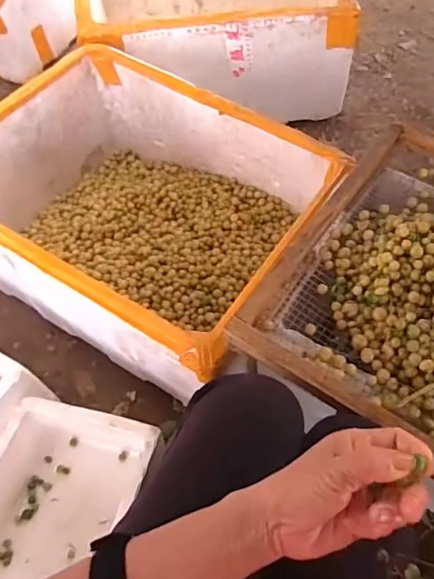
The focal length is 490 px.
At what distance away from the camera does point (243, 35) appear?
3.281 ft

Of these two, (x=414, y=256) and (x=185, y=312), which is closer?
(x=414, y=256)

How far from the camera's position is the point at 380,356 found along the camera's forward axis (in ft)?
1.879

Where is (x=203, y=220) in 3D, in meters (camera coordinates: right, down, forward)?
(-0.016, -0.127, 0.915)

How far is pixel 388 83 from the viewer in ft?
4.234

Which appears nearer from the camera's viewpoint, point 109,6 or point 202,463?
point 202,463

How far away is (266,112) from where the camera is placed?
1167 mm

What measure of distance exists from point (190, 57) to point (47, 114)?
31.0 centimetres

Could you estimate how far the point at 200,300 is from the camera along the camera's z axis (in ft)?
2.619

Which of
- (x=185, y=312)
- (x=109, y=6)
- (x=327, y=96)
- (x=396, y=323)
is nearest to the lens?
(x=396, y=323)

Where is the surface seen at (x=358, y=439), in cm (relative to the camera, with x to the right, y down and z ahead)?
(10.1, 10.4, 33.1)

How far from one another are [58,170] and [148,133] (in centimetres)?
19.5

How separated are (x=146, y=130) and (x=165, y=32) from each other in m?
0.192

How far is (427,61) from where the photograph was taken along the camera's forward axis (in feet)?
4.323

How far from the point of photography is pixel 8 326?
0.990 m

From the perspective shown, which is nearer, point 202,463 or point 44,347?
point 202,463

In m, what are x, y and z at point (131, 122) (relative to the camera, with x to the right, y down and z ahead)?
(-0.164, -0.347, 1.051)

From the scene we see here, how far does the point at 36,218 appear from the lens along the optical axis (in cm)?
103.8

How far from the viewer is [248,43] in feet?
3.330

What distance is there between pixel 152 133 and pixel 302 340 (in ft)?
2.072

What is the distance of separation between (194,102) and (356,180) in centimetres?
35.8

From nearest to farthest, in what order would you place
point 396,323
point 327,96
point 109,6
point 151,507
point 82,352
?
point 151,507 → point 396,323 → point 82,352 → point 327,96 → point 109,6

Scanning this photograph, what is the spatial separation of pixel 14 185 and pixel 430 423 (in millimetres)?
823
